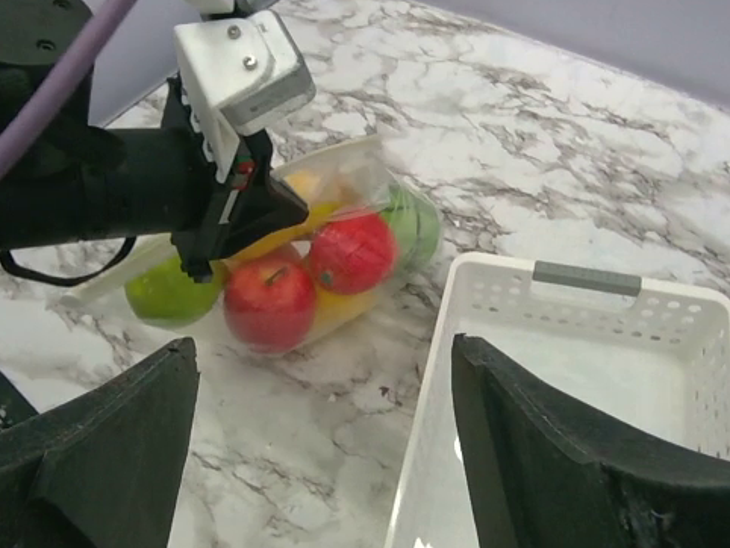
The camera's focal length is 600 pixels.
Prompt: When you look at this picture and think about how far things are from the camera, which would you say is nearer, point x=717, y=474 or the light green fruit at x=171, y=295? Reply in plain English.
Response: I'd say point x=717, y=474.

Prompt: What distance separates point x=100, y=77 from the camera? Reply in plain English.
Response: Roughly 0.783 m from the viewpoint.

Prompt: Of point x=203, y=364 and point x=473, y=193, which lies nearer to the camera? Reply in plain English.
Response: Point x=203, y=364, I think.

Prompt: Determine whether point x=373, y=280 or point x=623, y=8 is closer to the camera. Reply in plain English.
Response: Point x=373, y=280 is nearer.

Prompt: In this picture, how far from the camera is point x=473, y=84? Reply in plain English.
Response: Point x=473, y=84 sits about 0.735 m away.

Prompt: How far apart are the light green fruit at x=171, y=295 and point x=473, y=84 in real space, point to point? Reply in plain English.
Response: Close to 0.502 m.

